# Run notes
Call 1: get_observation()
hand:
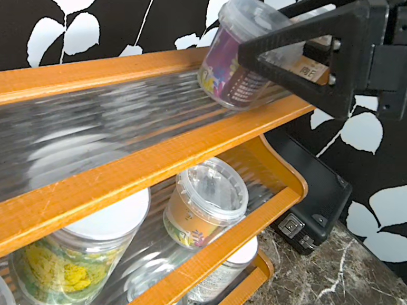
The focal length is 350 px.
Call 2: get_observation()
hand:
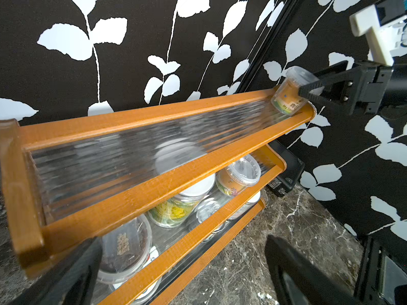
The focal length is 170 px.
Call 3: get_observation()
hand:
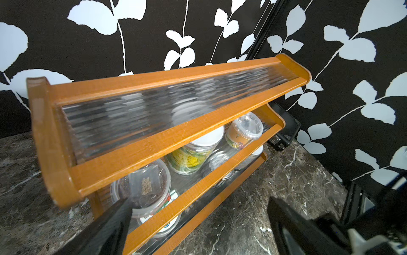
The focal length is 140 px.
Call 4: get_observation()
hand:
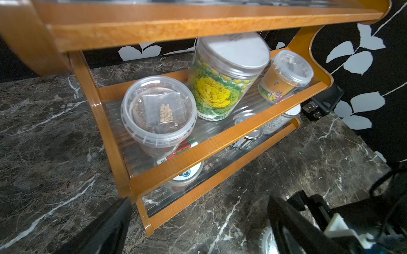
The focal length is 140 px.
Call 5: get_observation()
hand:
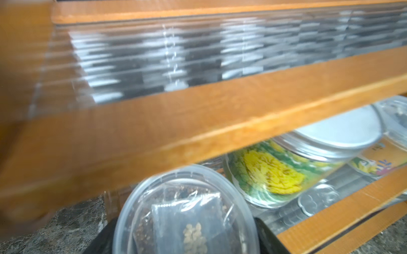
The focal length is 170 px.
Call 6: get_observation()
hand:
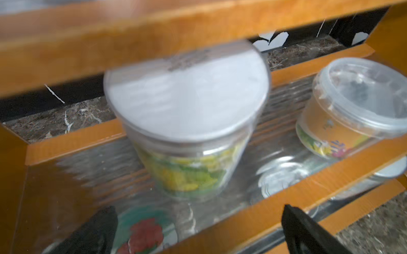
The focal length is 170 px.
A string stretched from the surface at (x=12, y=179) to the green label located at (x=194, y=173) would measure 16 cm.
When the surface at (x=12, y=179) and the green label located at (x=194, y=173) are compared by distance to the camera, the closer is the green label located at (x=194, y=173).
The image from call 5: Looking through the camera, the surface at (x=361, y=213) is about 18 cm away.
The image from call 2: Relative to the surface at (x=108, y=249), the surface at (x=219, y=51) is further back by 44 cm.
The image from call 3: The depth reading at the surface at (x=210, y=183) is 26 cm.
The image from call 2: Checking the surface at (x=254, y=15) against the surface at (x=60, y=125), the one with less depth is the surface at (x=60, y=125).
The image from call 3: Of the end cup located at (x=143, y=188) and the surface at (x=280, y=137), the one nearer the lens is the end cup located at (x=143, y=188).
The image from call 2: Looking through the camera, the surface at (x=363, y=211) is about 71 cm away.
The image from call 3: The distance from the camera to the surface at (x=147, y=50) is 44 cm.
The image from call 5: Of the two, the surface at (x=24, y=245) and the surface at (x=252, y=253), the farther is the surface at (x=24, y=245).
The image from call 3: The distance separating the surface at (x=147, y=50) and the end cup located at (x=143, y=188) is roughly 40 cm.
